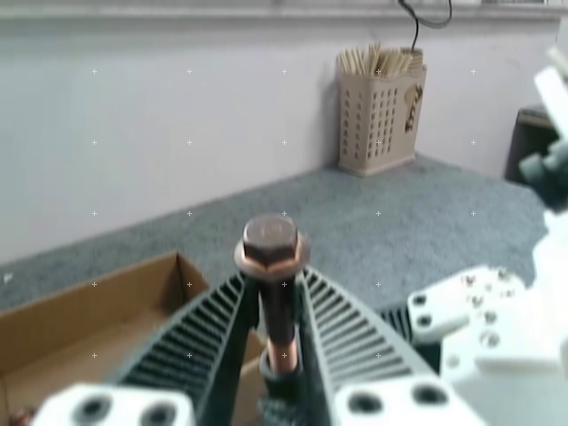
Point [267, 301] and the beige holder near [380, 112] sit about 55.0 centimetres from each other.
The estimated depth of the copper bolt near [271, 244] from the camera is 10.4 centimetres.
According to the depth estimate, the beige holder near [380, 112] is 61.5 centimetres from the camera.
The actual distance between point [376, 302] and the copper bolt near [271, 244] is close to 29.9 centimetres.
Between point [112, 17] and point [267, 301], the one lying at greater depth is point [112, 17].
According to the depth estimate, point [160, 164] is 49.9 centimetres from the camera.
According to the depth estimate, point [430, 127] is 82.0 centimetres from the camera.
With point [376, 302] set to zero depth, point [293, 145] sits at 24.0 centimetres.
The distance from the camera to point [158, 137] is 48.5 centimetres.
